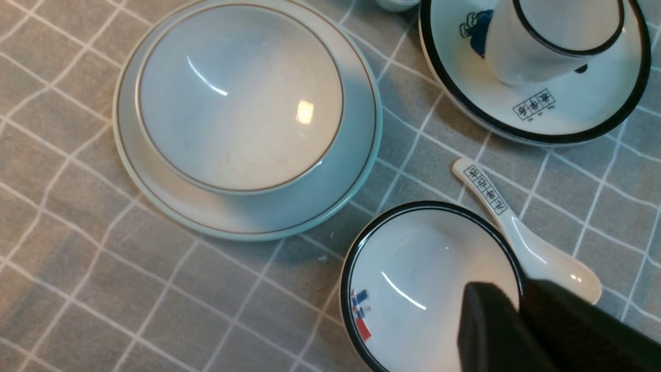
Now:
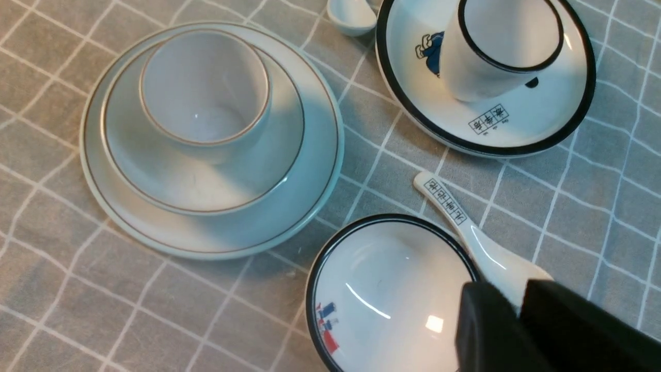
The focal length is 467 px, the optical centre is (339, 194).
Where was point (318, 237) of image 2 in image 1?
[352, 222]
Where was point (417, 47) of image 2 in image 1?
[461, 26]
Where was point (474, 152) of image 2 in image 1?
[518, 138]
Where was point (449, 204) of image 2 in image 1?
[489, 193]
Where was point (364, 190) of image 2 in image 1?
[401, 175]
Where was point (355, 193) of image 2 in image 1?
[391, 178]
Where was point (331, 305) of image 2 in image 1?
[364, 292]
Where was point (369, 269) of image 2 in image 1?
[405, 258]
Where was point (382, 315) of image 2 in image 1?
[417, 306]
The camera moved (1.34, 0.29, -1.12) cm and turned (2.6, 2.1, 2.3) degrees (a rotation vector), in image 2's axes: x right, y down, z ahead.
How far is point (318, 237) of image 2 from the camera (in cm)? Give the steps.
In image 1: (352, 222)
Lens distortion: small
Without the rotation = (352, 222) rotated by (-2.6, -2.1, -2.3) degrees = (336, 243)
Shift in x = 336 − 318 = 18 px
Pixels from centre = 336 − 339 = -3 px
Depth = (focal length × move right − pixels from centre × move ahead) ÷ shift = (467 × 1.34 − (-3) × (-1.12)) ÷ 18 = (625.78 − 3.36) ÷ 18 = 622.42 ÷ 18 = 34.6 cm
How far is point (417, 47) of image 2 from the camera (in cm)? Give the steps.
In image 1: (461, 26)
Lens distortion: small
Without the rotation = (461, 26) rotated by (-2.6, -2.1, -2.3) degrees = (435, 47)
Shift in x = 435 − 417 = 18 px
Pixels from centre = 435 − 339 = 96 px
Depth = (focal length × move right − pixels from centre × move ahead) ÷ shift = (467 × 1.34 − 96 × (-1.12)) ÷ 18 = (625.78 − (-107.52)) ÷ 18 = 733.3 ÷ 18 = 40.7 cm
